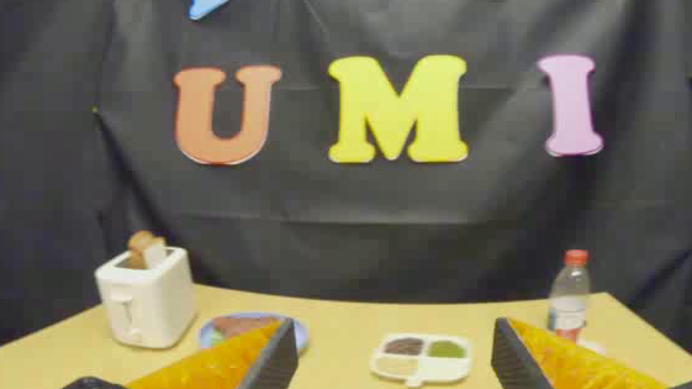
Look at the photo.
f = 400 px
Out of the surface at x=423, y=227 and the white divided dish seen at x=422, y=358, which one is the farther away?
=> The surface at x=423, y=227
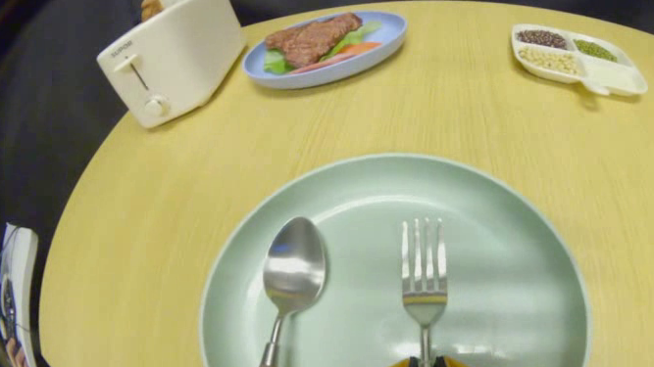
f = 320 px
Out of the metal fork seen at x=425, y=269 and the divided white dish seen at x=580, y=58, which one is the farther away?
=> The divided white dish
